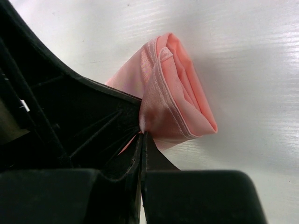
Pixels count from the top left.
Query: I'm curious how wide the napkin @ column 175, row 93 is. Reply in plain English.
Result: Best guess: 5.3 cm.
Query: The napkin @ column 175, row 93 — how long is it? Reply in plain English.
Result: I'd say 7.9 cm.
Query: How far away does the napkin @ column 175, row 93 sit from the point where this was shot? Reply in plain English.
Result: It's about 12.7 cm away.
